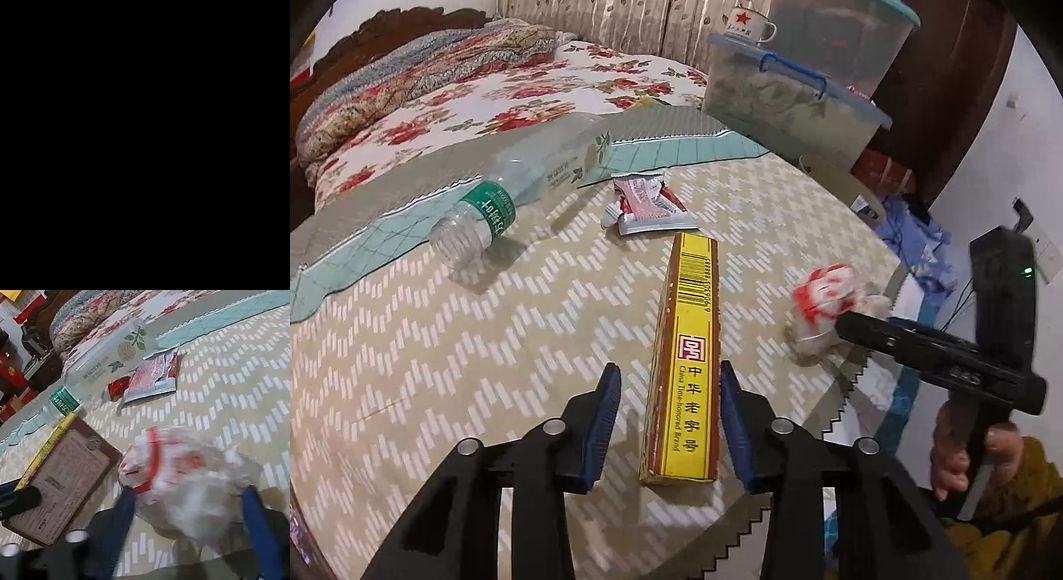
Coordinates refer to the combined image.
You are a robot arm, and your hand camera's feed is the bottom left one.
Query: How far off is pixel x=125, y=387 from whoever took this picture (mm)?
Result: Looks like 283 millimetres.
Query: How far off is pixel x=222, y=456 from whoever took this picture (mm)?
Result: Looks like 112 millimetres.
Query: How far off is pixel x=193, y=516 from whoever took this picture (mm)?
Result: Looks like 102 millimetres.
Query: How far off is pixel x=13, y=357 from whoever took this picture (mm)?
Result: Looks like 2054 millimetres.
Query: How far off is pixel x=275, y=426 from whoever took this picture (mm)?
Result: Looks like 147 millimetres.
